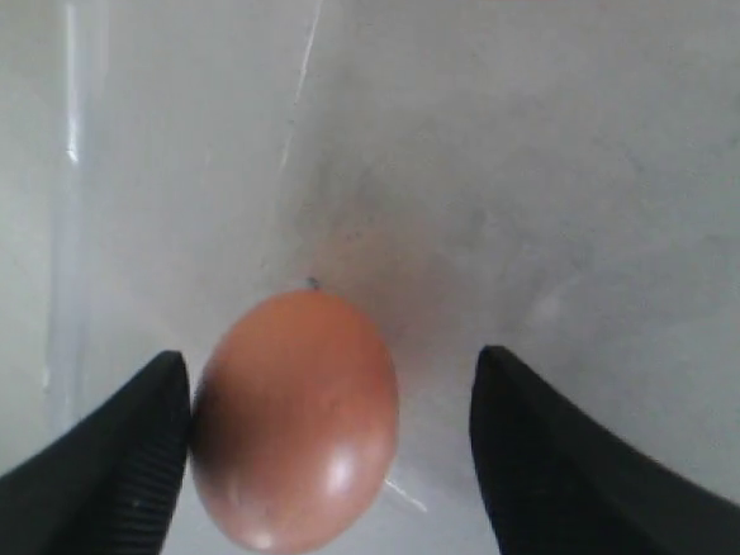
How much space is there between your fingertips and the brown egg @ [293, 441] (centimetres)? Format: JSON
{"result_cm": 1.6}
